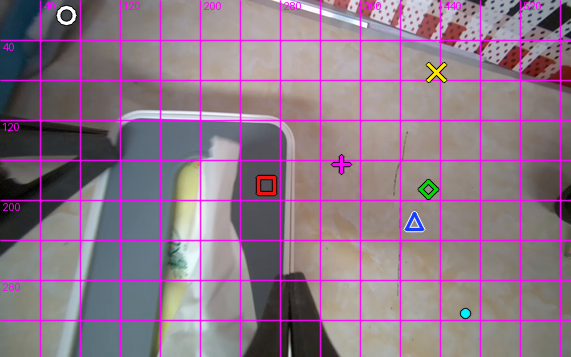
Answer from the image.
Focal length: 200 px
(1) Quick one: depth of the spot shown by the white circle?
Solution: 202mm
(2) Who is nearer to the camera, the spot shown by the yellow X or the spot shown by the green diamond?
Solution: the spot shown by the green diamond
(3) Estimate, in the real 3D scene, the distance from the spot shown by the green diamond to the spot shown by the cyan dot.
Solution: 102mm
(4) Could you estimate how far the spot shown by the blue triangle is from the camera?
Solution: 187mm
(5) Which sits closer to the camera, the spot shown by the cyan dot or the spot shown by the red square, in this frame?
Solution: the spot shown by the red square
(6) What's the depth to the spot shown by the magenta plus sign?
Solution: 196mm
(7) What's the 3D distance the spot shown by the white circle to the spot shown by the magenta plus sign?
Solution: 312mm
